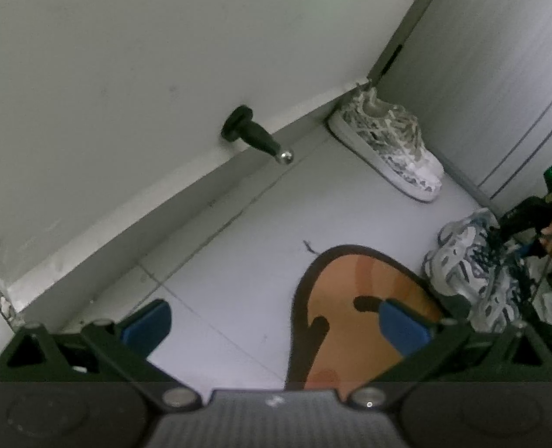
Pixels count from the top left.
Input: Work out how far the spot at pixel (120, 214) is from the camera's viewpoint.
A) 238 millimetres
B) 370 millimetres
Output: A)
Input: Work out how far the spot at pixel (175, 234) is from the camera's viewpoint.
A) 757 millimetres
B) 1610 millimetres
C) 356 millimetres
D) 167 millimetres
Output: C)
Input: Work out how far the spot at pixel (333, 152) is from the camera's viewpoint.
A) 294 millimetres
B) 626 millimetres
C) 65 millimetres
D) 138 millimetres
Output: B)
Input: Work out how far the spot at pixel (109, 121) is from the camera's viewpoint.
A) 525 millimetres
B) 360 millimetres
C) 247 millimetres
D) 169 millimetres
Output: D)
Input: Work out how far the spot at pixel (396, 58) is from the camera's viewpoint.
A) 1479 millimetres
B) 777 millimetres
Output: B)
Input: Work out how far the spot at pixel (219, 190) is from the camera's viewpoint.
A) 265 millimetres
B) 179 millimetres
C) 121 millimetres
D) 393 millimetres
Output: D)
